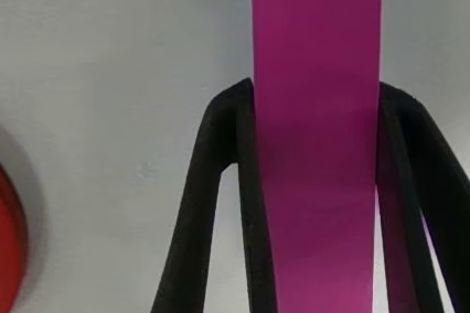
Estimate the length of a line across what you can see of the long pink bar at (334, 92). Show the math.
True size ≈ 2.0 cm
Edges: (254, 92), (378, 92)
Size in pixels = 378 − 254 = 124 px
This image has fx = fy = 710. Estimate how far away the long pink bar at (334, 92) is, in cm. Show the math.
Distance = focal length × true size ÷ size in pixels = 710 × 2.0 ÷ 124 = 11.5 cm
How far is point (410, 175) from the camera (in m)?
0.103
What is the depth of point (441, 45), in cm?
13.8
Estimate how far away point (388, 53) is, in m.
0.138
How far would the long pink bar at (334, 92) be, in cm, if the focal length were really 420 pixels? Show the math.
Distance = focal length × true size ÷ size in pixels = 420 × 2.0 ÷ 124 = 6.8 cm
